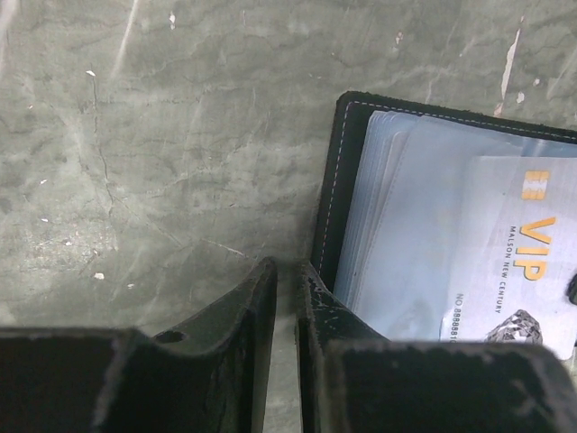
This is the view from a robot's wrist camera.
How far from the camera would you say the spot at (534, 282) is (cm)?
16.0 cm.
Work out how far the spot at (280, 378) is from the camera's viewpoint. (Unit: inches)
6.7 in.
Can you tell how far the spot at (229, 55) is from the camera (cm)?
12.7 cm.
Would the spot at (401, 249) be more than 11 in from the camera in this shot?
No.
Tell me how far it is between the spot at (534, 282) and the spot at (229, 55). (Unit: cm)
15.1 cm.
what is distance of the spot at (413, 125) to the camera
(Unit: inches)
5.4 in.
